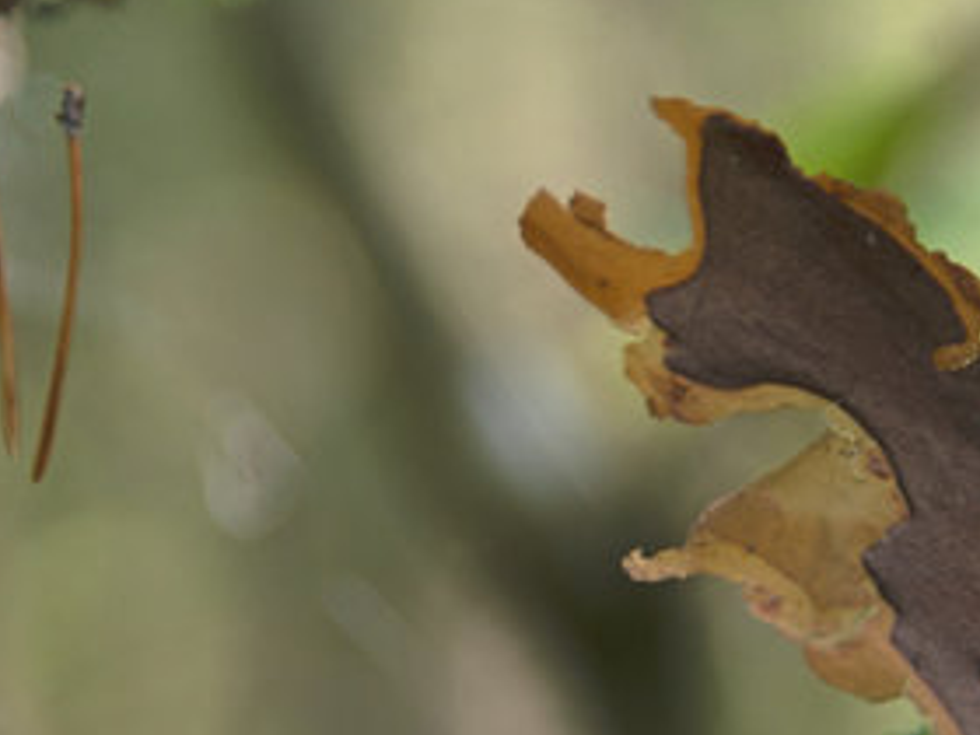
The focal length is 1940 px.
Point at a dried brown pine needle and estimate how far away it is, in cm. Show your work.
Position in the image: (71, 281)
Edges: (40, 477), (78, 89)
Apparent size = √((78 - 40)² + (477 - 89)²) = 390 px
True size ≈ 4.5 cm
Depth = focal length × true size / apparent size = 1940 × 4.5 / 390 = 22.4 cm
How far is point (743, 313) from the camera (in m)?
0.19
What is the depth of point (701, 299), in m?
0.19
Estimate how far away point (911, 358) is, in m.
0.18
